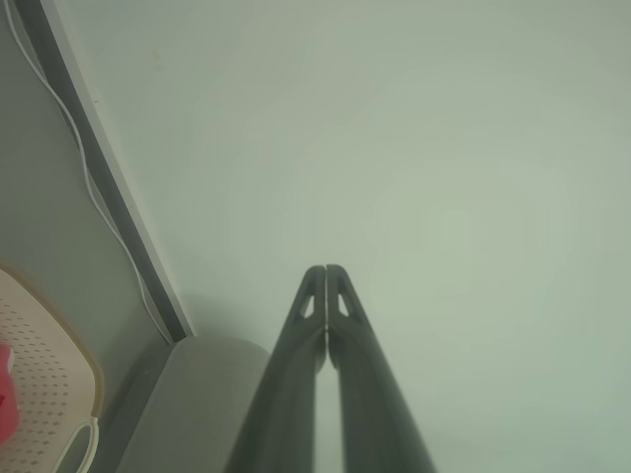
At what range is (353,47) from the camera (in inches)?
20.95

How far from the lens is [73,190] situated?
63.7 cm

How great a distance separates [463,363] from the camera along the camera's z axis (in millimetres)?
886

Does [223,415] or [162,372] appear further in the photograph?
[162,372]

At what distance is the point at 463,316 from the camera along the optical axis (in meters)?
0.796

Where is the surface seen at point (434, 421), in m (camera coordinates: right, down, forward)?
(0.413, 0.642, 1.049)

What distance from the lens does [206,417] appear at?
589 millimetres

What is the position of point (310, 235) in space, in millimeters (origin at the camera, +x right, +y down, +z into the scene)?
(-7, -2, 726)

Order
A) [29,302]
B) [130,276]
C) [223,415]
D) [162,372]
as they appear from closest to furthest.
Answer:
[29,302] → [223,415] → [162,372] → [130,276]

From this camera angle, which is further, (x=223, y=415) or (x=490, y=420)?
(x=490, y=420)

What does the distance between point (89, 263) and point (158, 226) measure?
0.157 meters

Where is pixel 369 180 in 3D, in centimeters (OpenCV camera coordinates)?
(11.1, -11.2, 64.5)

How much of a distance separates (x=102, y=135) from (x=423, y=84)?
0.612m

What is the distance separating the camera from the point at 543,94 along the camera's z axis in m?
0.526

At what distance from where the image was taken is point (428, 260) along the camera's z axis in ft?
2.372

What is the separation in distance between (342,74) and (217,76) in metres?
0.218

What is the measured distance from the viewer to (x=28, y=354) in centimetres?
43.9

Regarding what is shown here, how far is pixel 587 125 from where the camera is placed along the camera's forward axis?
53.9 cm

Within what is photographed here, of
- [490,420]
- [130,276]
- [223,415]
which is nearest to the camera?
[223,415]

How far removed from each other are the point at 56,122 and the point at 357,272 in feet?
2.218

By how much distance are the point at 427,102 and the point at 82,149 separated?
2.190ft

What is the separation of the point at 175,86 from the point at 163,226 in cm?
31.1
